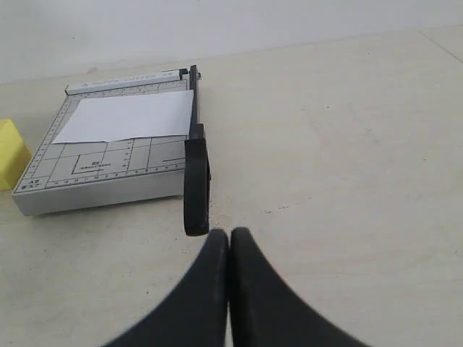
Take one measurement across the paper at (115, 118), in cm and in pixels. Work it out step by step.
Physical size ≈ 16.1 cm
Opposite edges: (66, 123), (191, 112)
Apparent size = √((191 - 66)² + (123 - 112)²) = 125 px
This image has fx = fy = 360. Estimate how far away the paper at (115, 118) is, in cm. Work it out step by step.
Distance from the camera = focal length · physical size / apparent size = 360 · 16.1 / 125 = 46.4 cm
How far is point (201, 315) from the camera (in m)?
0.069
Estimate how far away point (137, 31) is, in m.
0.617
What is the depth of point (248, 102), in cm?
51.6
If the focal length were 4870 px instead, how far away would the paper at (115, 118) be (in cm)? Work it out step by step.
Distance from the camera = focal length · physical size / apparent size = 4870 · 16.1 / 125 = 627.3 cm
